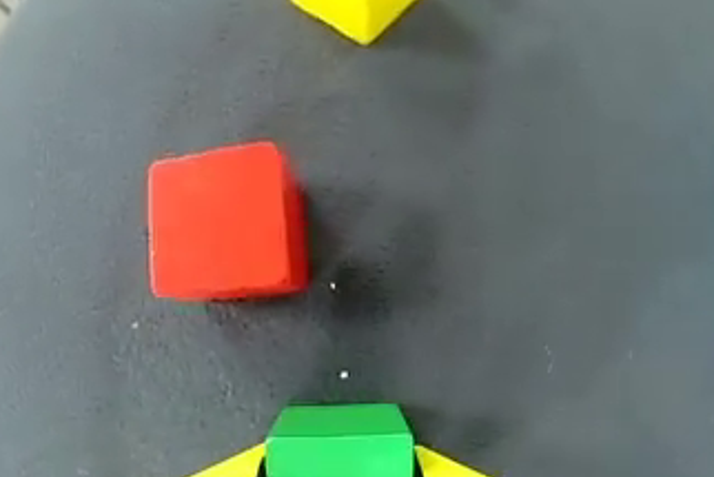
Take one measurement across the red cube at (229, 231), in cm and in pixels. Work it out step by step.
Physical size ≈ 3.1 cm
Opposite edges: (229, 147), (229, 300)
Size in the image = 300 - 147 = 153 px
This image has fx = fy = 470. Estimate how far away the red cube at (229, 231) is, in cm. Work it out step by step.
Distance from the camera = focal length * physical size / size in the image = 470 * 3.1 / 153 = 9.5 cm
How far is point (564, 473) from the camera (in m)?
0.112
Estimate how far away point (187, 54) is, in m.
0.127
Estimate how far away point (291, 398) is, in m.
0.118
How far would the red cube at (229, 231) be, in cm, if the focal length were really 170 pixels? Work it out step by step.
Distance from the camera = focal length * physical size / size in the image = 170 * 3.1 / 153 = 3.4 cm
